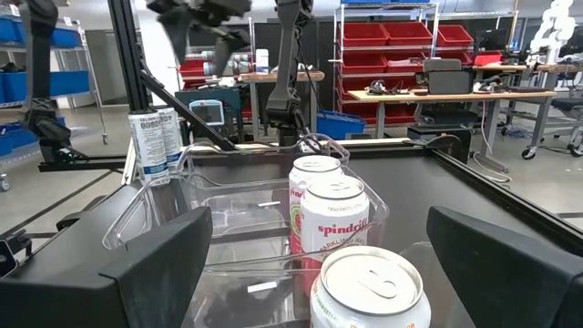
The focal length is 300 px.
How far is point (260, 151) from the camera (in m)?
0.775
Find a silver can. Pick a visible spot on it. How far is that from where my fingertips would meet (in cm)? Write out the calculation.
Where the fingertips would meet: at (321, 216), depth: about 10.9 cm
Silver can: at (367, 295), depth: about 15.5 cm
Forward = object depth - fingertip depth = 15.5 - 10.9 = 4.6 cm
Right of the fingertips: about 2.9 cm
Down from the fingertips: about 5.0 cm
Straight-line distance = sqrt(forward^2 + right^2 + down^2) = sqrt(4.6^2 + 2.9^2 + 5.0^2) = 7.4 cm
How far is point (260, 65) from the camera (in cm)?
233.7
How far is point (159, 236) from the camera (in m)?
0.078
